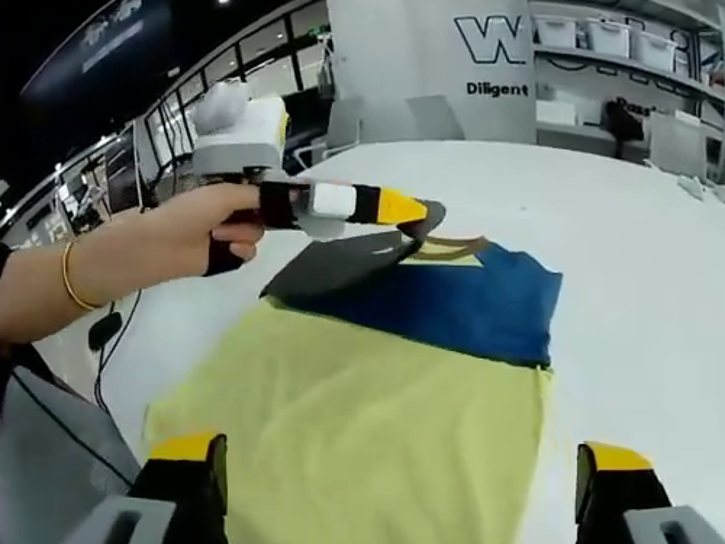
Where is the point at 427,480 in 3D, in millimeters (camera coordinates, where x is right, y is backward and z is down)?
(41, -169, 141)

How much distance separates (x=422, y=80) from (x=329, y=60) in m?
0.812

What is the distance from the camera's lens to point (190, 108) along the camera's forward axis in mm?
4271

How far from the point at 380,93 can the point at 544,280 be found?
2.555 m

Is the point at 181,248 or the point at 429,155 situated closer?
the point at 181,248

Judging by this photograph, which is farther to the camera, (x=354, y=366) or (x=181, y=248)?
(x=354, y=366)

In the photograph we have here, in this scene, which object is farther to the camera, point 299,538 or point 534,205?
point 534,205

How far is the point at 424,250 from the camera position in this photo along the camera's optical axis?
403 mm

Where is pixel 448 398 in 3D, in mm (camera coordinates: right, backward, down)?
(68, -221, 100)

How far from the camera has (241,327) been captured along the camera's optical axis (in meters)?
0.358

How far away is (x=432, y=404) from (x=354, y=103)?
88.54 inches

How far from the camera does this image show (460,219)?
470mm

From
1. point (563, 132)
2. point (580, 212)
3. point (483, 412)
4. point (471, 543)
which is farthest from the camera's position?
point (563, 132)

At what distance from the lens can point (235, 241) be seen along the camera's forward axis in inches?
8.34

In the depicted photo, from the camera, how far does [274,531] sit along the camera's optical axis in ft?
0.499

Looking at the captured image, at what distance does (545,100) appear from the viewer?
148.4 centimetres

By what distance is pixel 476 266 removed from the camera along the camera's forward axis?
13.65 inches

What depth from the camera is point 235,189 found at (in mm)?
194

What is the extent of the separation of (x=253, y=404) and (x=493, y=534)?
0.758 feet

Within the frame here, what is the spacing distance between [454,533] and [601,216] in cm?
52.3

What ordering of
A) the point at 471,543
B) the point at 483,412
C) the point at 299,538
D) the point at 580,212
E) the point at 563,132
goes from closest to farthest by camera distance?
the point at 471,543 → the point at 299,538 → the point at 483,412 → the point at 580,212 → the point at 563,132

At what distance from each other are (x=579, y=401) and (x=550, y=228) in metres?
0.302

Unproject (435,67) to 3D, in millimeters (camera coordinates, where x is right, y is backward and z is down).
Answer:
(568, -2171, -1799)
